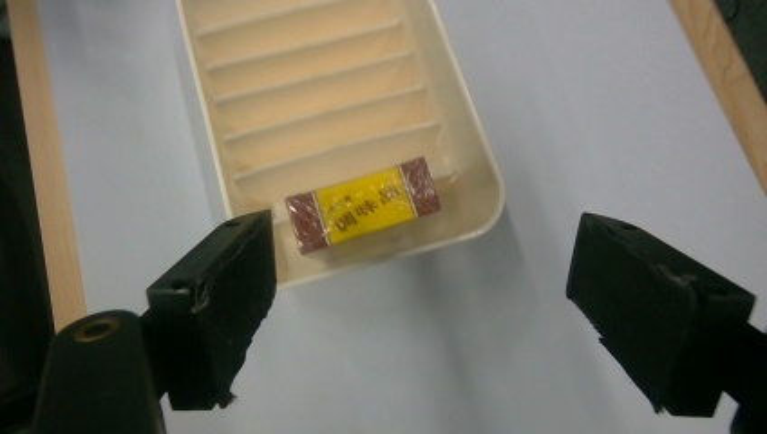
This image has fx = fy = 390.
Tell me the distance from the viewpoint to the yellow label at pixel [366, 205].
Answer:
155 mm.
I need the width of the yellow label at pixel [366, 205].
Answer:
21 mm.
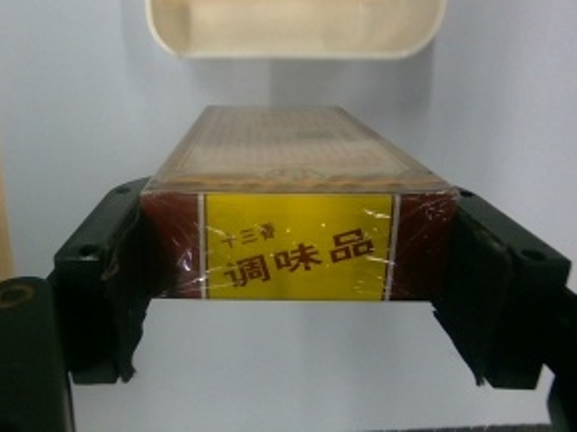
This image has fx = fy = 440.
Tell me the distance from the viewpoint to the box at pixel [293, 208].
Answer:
81 mm.
